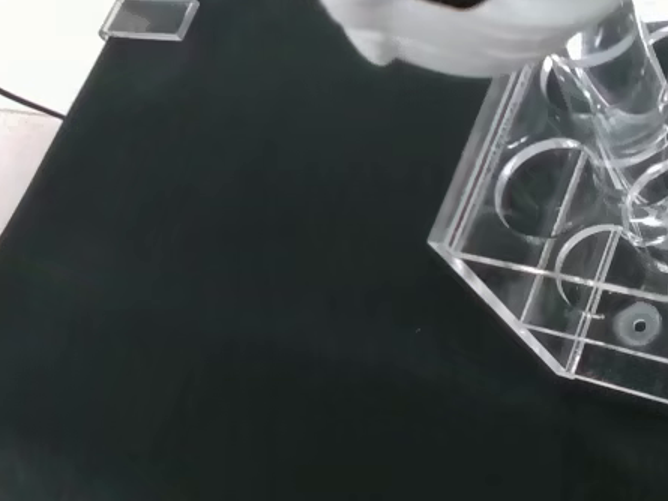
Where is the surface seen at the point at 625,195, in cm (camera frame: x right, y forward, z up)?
(6.5, 20.3, 1.2)

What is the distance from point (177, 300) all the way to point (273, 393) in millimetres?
53

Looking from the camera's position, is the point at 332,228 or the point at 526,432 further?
the point at 332,228

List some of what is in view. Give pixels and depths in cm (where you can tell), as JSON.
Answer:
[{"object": "small clear tag", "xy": [149, 17]}, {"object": "rack", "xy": [587, 318], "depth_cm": 21.8}, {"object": "clear test tube", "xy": [625, 116]}]

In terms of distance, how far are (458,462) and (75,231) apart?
17.4cm

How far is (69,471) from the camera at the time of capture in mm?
286

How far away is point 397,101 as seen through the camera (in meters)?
0.283

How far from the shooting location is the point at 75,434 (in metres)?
0.291

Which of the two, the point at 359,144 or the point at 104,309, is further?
the point at 104,309

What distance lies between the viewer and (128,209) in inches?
12.77

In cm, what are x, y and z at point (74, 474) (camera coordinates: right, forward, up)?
(-7.7, 28.4, -6.7)

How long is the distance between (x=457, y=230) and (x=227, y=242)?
0.140m

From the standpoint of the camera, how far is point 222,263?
29.1 centimetres

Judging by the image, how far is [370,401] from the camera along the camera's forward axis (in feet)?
0.798

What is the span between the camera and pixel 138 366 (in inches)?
11.41

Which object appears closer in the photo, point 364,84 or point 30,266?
point 364,84

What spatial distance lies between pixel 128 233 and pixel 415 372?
126 mm

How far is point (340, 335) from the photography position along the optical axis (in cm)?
25.7
